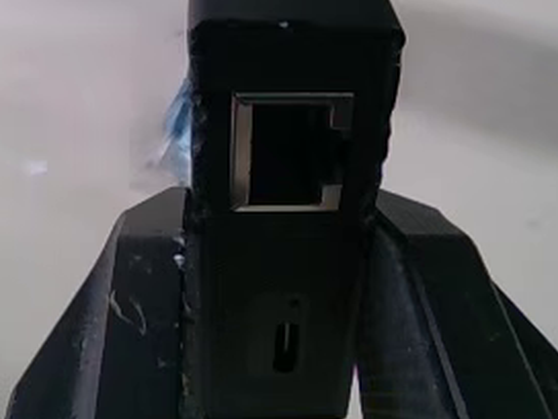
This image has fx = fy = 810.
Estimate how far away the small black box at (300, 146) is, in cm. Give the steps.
Physical size ~ 1.9 cm
Edge pixels: (194, 145), (387, 147)
Size in pixels = sqrt((387 - 194)**2 + (147 - 145)**2) = 193 px
Depth = focal length * physical size / size in pixels = 810 * 1.9 / 193 = 8.0 cm
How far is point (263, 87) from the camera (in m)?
0.079
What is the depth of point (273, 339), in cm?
9.2
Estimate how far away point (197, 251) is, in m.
0.086
